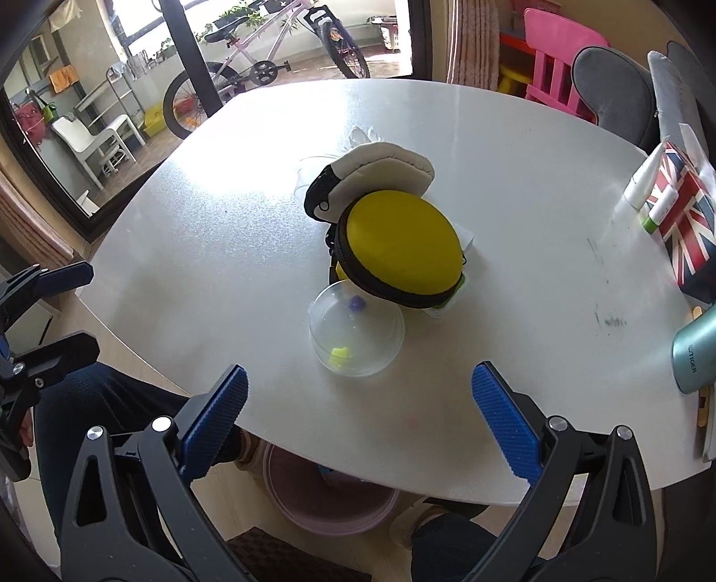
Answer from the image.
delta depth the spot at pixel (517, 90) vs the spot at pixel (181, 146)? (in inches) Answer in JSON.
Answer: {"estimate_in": 19.6}
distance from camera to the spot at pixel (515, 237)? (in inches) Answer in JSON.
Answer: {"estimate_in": 7.6}
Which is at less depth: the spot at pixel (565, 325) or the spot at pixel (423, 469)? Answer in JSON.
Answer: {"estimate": "spot at pixel (423, 469)"}
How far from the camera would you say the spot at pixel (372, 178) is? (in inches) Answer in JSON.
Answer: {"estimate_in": 5.9}
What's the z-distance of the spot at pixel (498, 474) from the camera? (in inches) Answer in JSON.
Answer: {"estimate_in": 4.7}
